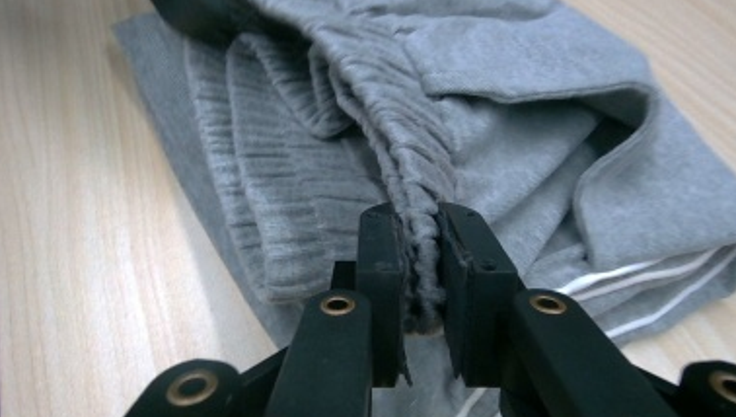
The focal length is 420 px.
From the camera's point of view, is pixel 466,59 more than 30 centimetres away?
No.
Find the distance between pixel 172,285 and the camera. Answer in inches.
6.1
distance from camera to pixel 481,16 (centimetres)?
17.3
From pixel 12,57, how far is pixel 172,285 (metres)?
0.151
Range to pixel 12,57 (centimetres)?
20.6
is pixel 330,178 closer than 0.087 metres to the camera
No.
